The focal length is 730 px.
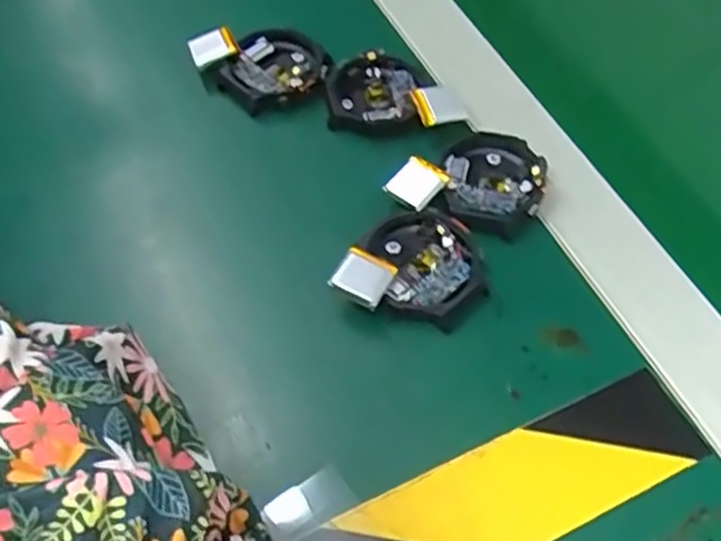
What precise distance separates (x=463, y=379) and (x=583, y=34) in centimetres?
54.1

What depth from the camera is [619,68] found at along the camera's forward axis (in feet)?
2.387

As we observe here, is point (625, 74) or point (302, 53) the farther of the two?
point (625, 74)

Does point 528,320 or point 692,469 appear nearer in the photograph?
point 692,469

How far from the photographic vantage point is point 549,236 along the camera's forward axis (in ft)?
1.059

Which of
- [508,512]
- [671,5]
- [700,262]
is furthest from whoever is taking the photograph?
[700,262]

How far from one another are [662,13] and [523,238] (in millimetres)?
495

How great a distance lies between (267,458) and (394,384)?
0.058 metres

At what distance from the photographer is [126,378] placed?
0.825 feet

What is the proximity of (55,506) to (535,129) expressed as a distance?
26.3 cm

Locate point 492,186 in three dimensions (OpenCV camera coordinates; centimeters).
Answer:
(6.2, -3.9, 33.7)

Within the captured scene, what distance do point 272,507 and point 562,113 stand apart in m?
0.605

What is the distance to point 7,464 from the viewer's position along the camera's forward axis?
19.5 centimetres

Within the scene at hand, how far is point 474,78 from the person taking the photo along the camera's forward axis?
369 millimetres

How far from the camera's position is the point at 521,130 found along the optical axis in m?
0.350

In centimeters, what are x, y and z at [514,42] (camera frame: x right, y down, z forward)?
(15.4, -22.8, 71.4)

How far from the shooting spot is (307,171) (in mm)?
355

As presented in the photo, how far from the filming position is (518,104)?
35.7 cm

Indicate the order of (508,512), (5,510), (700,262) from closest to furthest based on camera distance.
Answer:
1. (5,510)
2. (508,512)
3. (700,262)

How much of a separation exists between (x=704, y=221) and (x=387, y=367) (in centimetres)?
64.4

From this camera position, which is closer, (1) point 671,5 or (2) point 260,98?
(2) point 260,98

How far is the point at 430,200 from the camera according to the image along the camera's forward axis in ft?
1.047

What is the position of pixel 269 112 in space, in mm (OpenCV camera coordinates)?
(-46, -80, 368)
